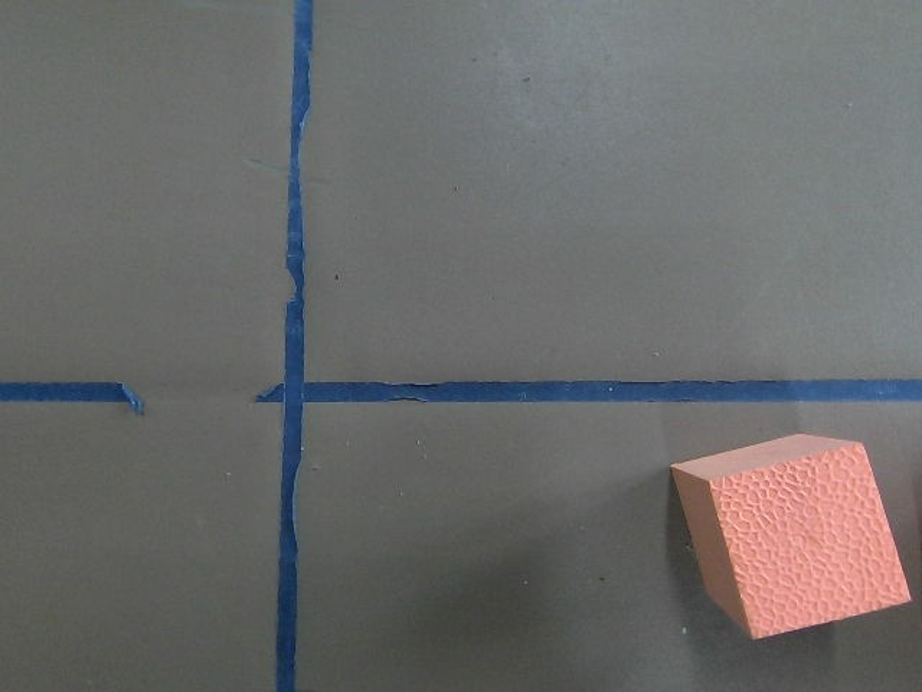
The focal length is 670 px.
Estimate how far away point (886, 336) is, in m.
0.308
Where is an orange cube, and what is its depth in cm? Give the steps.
Pixel: (795, 551)
Edge pixels: (697, 556), (882, 510)
Size in the image = sqrt((882 - 697)^2 + (556 - 510)^2) = 191 px
Real size: about 7.6 cm
Distance = focal length * real size / size in the image = 670 * 7.6 / 191 = 26.7 cm
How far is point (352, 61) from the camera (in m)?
0.341
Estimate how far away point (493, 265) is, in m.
0.327
